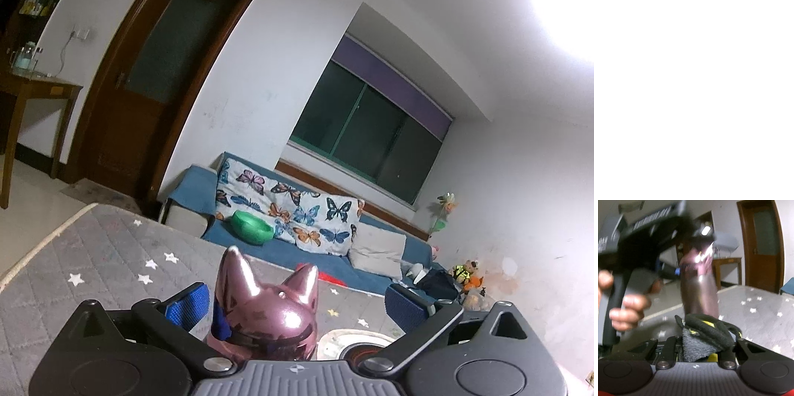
**Question:** How far into the scene is pixel (606, 298), counting from the camera in centimeters? No need to be exact. Just the number.
**Answer:** 11

**Question:** Depth of the shiny pink metal bottle at (700, 293) from the viewer in centimeters? No need to be exact. Just the number.
**Answer:** 18

**Question:** How much more distant than pixel (698, 254) is pixel (636, 340) in centimeters? No need to be exact. Just the number.
**Answer:** 12

**Question:** Of pixel (750, 339) and pixel (694, 276), which one is farther from the camera?
**Answer:** pixel (750, 339)

